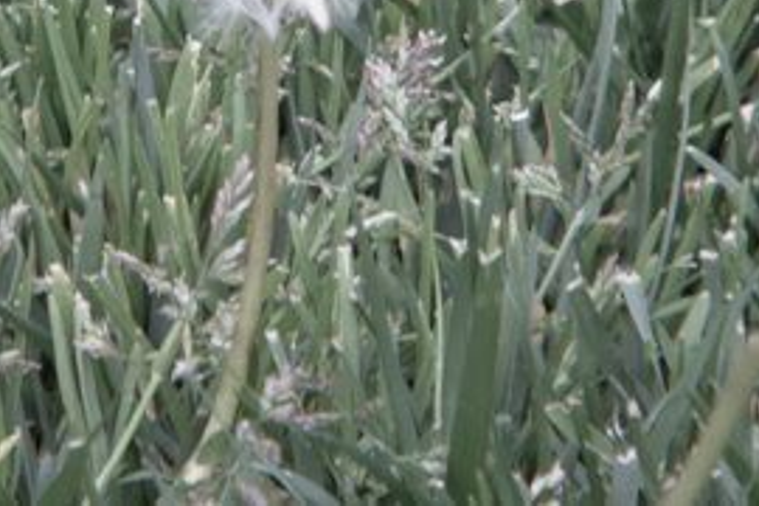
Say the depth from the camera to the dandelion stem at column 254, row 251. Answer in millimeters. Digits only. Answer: 302
